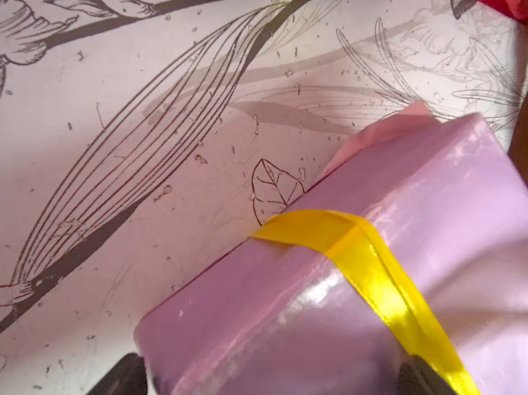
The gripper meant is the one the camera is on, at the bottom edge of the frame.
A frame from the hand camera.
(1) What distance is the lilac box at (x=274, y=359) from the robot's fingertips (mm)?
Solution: 16 millimetres
